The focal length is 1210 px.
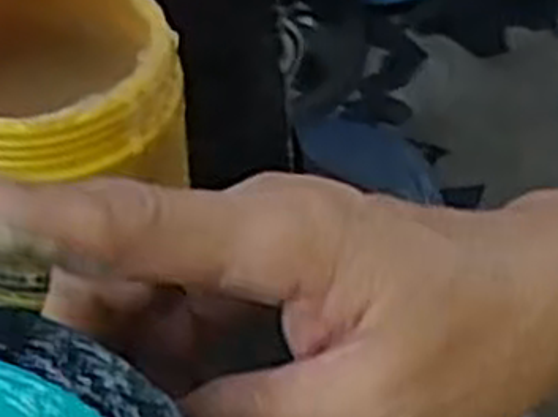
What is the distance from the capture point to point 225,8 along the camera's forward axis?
1.787 feet

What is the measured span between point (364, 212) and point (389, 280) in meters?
0.018

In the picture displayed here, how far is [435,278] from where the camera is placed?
26.9 cm

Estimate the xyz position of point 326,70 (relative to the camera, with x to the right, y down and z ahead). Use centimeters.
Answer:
(6.7, -19.9, 174.6)

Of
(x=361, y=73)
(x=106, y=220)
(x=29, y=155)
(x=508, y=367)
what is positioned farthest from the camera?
(x=361, y=73)

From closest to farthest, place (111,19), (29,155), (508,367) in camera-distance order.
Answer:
(508,367), (29,155), (111,19)

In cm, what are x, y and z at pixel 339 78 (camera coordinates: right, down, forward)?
(8.5, -18.6, 173.7)

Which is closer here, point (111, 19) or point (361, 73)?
point (111, 19)

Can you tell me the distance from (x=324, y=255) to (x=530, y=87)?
4.714 ft

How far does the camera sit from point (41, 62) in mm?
429

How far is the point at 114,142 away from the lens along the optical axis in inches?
14.79

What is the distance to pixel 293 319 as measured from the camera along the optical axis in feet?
0.890

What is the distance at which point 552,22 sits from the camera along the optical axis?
5.836ft

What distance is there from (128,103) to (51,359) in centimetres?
14.7

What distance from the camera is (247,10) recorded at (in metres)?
0.547

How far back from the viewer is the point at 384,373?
265mm

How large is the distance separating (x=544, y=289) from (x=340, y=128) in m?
1.085

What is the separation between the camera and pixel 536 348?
277 mm

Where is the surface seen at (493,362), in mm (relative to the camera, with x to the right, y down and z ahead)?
(47, 34, 273)

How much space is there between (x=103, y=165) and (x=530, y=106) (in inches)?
51.09

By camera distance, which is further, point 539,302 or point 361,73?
point 361,73

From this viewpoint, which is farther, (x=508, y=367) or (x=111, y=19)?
(x=111, y=19)
